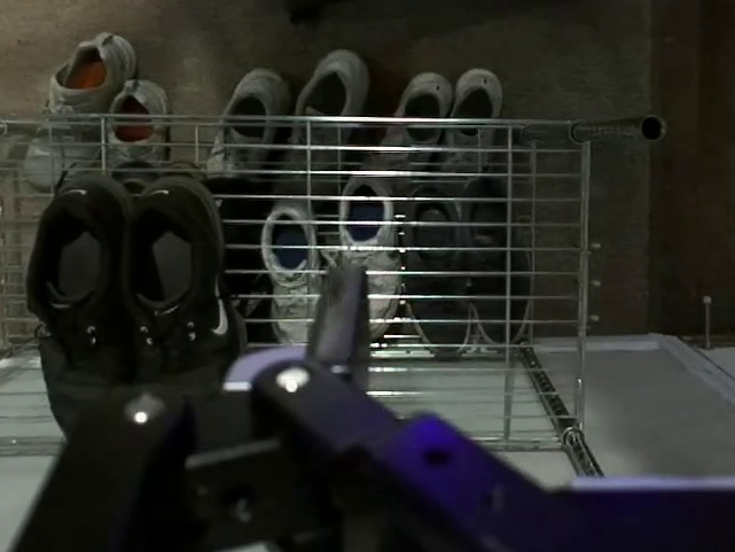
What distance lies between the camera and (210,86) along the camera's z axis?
1.61 meters

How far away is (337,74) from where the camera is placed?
150.4 cm

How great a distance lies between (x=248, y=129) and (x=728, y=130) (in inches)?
36.81

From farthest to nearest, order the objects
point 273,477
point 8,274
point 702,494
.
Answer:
point 8,274 > point 273,477 > point 702,494

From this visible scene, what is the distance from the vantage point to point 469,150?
1389 millimetres

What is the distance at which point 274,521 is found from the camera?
0.12m

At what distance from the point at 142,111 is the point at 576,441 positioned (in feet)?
3.22

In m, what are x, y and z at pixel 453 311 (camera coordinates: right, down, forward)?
(0.154, 0.063, 1.490)

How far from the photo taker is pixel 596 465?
1049mm

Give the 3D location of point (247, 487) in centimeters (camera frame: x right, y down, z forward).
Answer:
(-1.6, 2.9, 11.8)

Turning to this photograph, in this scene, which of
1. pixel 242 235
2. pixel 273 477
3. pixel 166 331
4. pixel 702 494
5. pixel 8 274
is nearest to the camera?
pixel 702 494

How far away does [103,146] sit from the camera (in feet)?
4.67

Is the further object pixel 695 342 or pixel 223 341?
pixel 695 342

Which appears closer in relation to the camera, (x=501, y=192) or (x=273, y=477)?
(x=273, y=477)

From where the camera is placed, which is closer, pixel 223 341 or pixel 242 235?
pixel 223 341

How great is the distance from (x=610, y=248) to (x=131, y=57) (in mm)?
985

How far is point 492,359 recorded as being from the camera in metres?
1.54

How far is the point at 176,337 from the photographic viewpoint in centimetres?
94.7

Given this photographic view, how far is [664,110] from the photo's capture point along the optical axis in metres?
1.60

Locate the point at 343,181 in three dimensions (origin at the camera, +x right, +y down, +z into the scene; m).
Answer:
(-0.041, -0.166, 1.477)

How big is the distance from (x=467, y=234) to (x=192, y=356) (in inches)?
24.93

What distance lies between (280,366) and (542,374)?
53.02 inches

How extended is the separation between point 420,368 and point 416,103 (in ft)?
1.59
